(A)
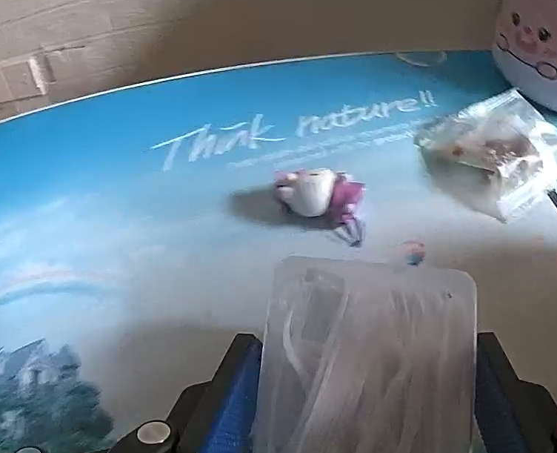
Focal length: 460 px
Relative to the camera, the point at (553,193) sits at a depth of 18.2 centimeters.
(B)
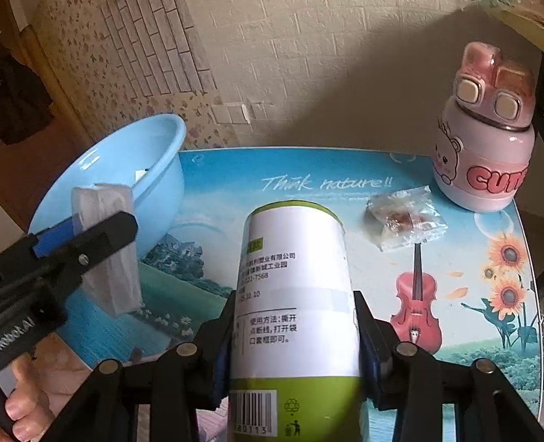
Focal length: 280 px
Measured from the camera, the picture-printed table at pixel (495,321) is 15.3 centimeters away.
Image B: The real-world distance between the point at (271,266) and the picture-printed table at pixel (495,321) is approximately 19.9 centimeters.
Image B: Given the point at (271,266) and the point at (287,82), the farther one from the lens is the point at (287,82).
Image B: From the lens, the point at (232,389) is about 7.4 centimeters away.
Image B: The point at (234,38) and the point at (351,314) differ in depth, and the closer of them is the point at (351,314).
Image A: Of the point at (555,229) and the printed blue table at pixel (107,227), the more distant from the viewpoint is the printed blue table at pixel (107,227).
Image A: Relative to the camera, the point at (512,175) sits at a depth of 17.5 centimeters.
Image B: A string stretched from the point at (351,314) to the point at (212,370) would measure 4.9 centimeters.
